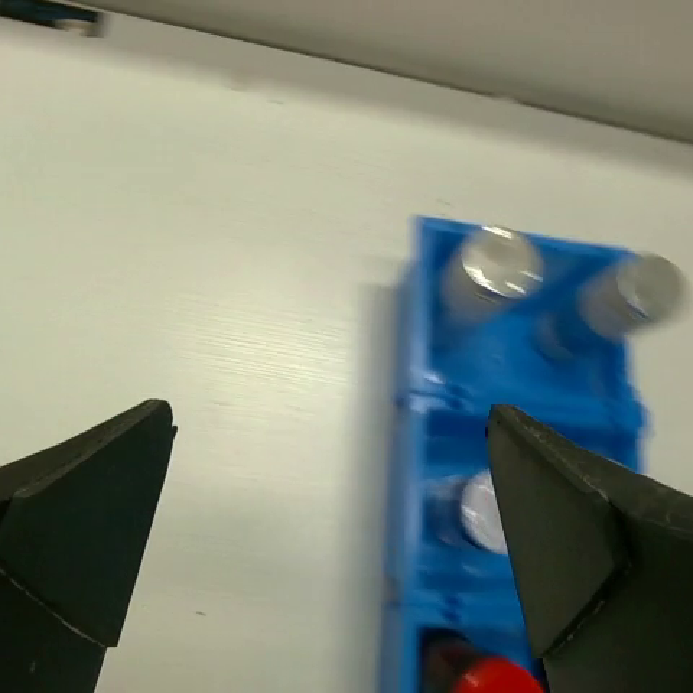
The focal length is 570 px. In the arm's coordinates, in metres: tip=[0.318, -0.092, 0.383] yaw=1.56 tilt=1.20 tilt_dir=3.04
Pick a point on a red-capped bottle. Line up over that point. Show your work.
Red-capped bottle: at (455, 664)
Where the gripper would land: (250, 493)
Gap right in the picture ~ 0.135 m
Gap up in the picture ~ -0.117 m
Picture right, in the arm's axes = (cos(yaw), sin(yaw)) = (cos(1.56), sin(1.56)) = (0.011, 1.000)
Picture up, in the arm's axes = (-sin(yaw), cos(yaw)) = (-1.000, 0.011)
Move = gap right * picture right + gap up * picture up = 0.135 * (0.011, 1.000) + (-0.117) * (-1.000, 0.011) = (0.118, 0.134) m
New position = tip + move = (0.318, -0.092) + (0.118, 0.134) = (0.436, 0.042) m
Length of the move = sqrt(0.118**2 + 0.134**2) = 0.179 m
Lined up before the move (within 0.02 m)? 0.179 >= 0.02, so no
